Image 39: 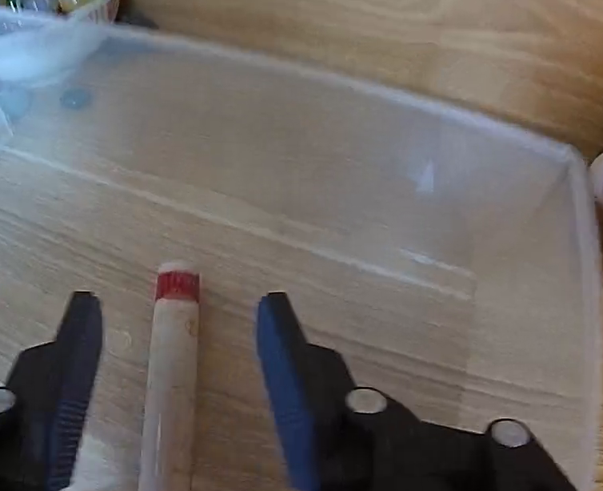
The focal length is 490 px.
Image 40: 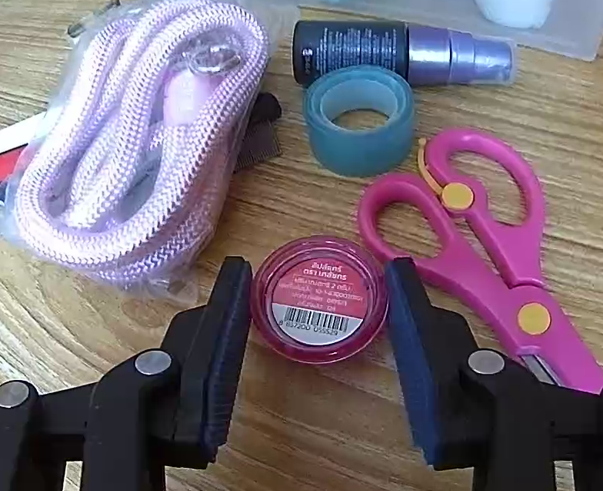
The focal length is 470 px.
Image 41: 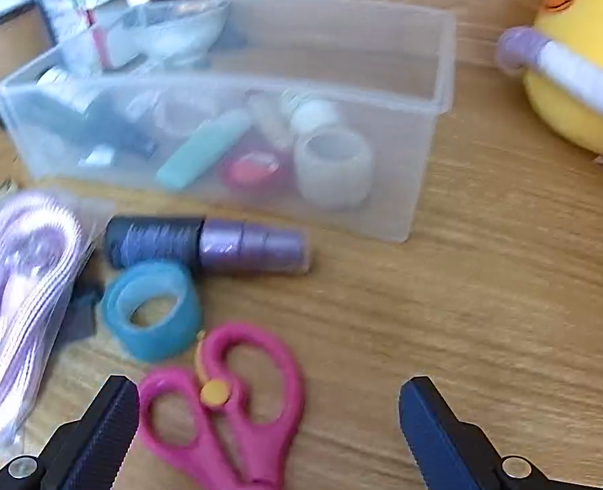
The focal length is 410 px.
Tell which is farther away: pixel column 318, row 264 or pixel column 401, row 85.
Pixel column 401, row 85 is further.
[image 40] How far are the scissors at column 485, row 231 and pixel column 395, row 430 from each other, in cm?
Around 6.3 cm.
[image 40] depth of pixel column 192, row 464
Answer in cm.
Roughly 7.0 cm.
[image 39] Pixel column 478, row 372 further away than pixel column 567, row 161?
Yes
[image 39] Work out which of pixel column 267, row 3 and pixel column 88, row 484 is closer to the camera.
Pixel column 88, row 484 is closest.
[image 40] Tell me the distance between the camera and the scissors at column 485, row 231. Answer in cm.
Estimated at 13.5 cm.
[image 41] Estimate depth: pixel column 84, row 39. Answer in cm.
Roughly 25.5 cm.
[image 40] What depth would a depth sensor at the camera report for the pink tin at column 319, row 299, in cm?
About 12.2 cm.
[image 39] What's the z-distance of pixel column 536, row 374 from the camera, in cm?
I'd estimate 18.6 cm.
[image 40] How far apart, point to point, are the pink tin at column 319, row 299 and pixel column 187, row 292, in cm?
Around 4.8 cm.
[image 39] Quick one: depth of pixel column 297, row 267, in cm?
Depth: 19.8 cm.
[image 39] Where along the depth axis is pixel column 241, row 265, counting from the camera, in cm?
That's 19.4 cm.
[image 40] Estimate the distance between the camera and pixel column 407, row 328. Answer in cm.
That's 9.2 cm.
